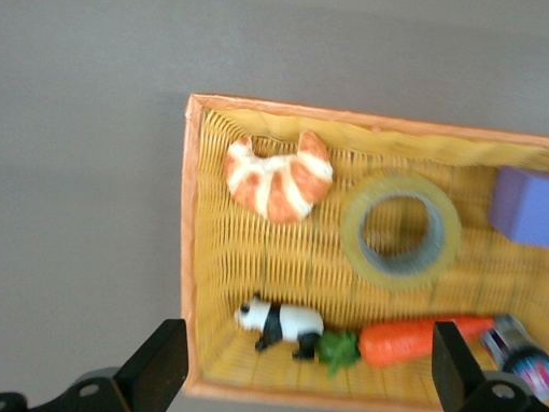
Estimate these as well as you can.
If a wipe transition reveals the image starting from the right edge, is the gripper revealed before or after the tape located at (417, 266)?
after
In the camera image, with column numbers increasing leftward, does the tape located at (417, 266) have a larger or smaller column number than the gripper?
smaller
